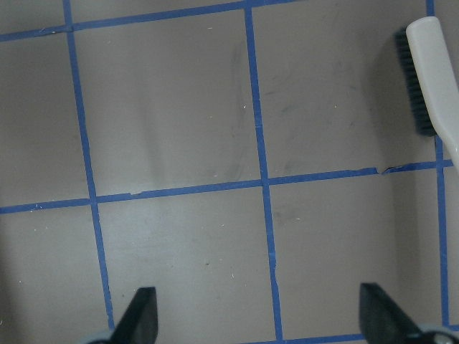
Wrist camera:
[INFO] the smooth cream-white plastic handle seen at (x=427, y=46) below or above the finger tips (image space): above
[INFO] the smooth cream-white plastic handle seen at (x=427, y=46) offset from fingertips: right: 21.8 cm / up: 18.3 cm / forward: 25.2 cm
